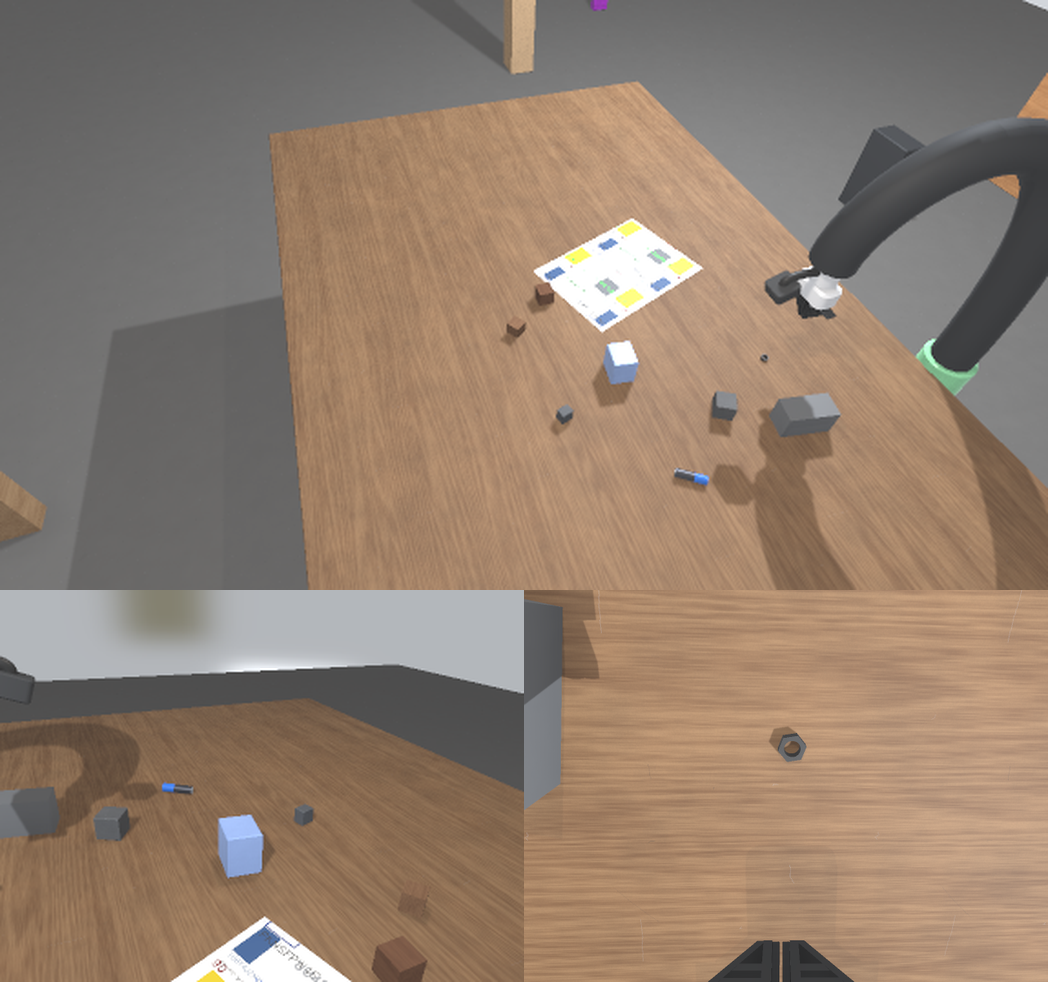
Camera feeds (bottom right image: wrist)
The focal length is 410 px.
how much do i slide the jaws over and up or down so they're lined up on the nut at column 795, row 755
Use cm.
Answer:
0.7 cm right, 2.6 cm up.
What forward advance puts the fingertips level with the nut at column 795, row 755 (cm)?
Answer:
About 11.6 cm.
